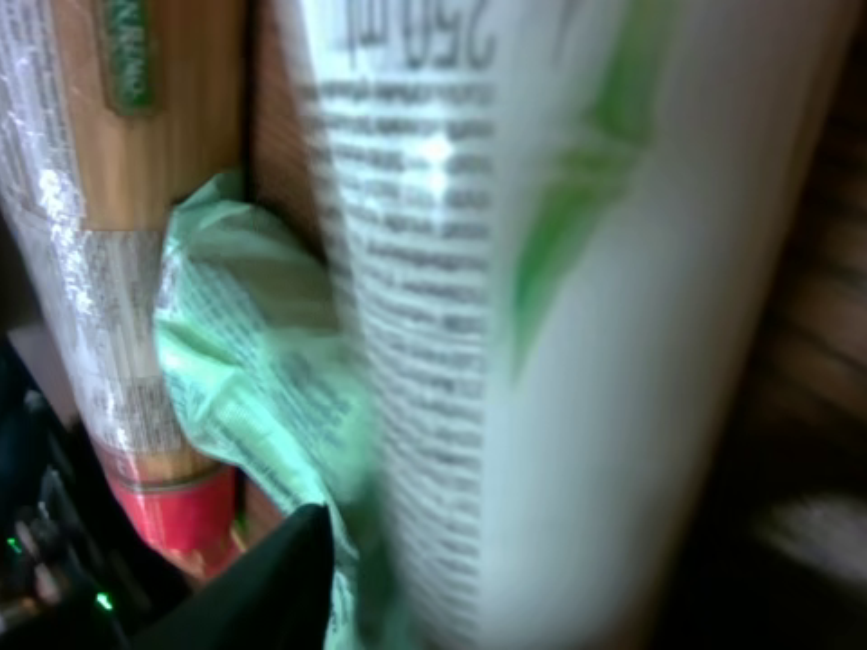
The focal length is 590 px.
In end-effector terms, how much left/right and up/down until the tool tip points at the white tube? Answer in millimeters. A rough figure will do. Write numbers in words.
eight millimetres right and sixty-four millimetres up
